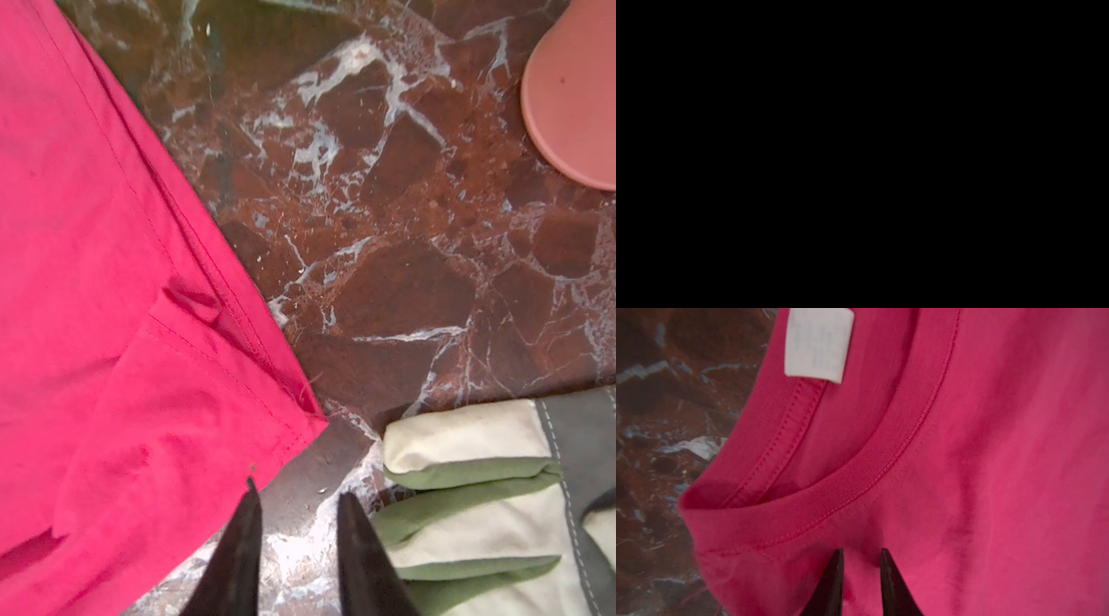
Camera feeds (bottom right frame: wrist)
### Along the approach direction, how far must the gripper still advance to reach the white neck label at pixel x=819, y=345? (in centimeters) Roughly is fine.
3 cm.

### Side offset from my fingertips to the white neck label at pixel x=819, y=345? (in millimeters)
17 mm left.

